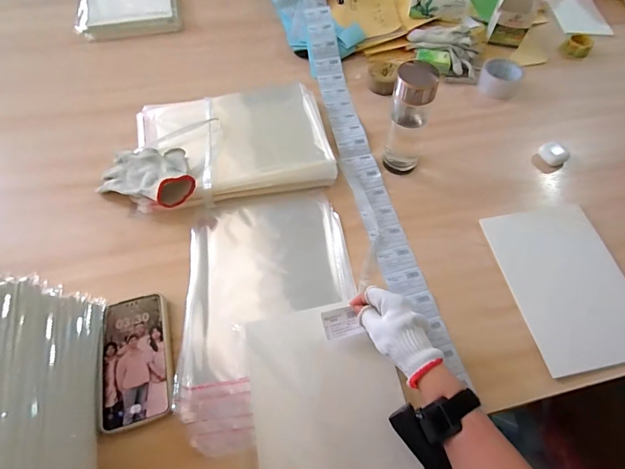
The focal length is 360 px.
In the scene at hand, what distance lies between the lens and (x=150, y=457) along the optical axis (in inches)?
17.15

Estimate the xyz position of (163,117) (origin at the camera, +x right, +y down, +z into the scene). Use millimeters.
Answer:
(-276, -221, 714)

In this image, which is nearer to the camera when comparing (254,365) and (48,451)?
(48,451)

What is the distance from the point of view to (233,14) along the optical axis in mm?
989

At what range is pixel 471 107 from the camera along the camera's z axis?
28.78 inches

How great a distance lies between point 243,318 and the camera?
0.516 m

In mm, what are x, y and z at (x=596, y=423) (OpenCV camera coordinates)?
(729, 483, 835)

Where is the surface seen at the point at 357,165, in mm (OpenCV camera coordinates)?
(87, -128, 657)

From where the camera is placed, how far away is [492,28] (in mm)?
825

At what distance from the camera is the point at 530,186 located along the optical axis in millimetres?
632

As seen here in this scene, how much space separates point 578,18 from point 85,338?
1331 millimetres

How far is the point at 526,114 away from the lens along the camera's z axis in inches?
28.41

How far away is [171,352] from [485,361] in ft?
1.404

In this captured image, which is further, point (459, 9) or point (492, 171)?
point (459, 9)

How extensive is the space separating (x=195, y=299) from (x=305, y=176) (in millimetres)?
269

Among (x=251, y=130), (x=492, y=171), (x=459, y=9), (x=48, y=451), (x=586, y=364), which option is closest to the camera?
(x=48, y=451)

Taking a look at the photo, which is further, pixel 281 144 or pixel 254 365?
pixel 281 144

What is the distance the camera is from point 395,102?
552mm

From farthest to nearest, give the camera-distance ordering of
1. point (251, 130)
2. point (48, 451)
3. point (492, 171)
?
1. point (251, 130)
2. point (492, 171)
3. point (48, 451)

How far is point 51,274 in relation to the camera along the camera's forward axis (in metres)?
0.566

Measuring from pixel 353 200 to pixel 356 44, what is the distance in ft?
1.443

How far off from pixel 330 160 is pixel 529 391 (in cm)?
46.1

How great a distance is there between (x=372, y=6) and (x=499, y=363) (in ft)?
2.925
